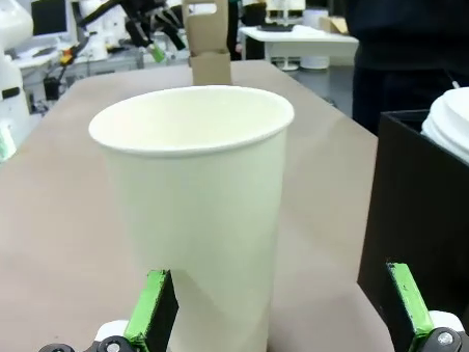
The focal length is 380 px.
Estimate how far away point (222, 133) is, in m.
0.204
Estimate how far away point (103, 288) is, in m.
0.287
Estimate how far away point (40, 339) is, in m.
0.233
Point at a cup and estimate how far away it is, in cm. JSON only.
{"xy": [196, 224], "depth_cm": 13.9}
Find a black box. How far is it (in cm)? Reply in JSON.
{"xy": [440, 224], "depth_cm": 18.5}
